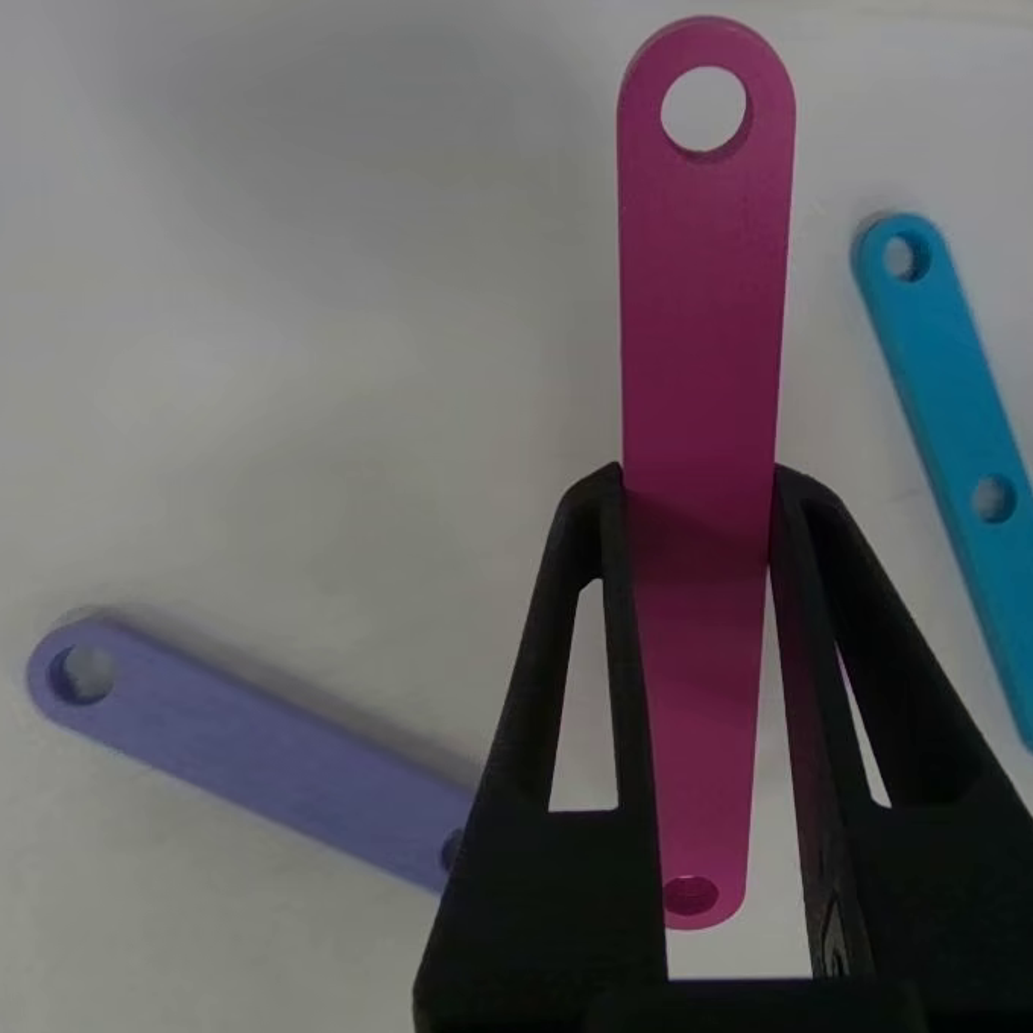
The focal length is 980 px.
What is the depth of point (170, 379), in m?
0.171
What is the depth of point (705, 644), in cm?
13.0
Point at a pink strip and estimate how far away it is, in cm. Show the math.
Position in the image: (704, 306)
Opposite edges: (623, 473), (773, 473)
Span in pixels = 773 - 623 = 150 px
True span ~ 1.8 cm
Depth = focal length * true span / span in pixels = 980 * 1.8 / 150 = 11.8 cm
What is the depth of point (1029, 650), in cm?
19.7
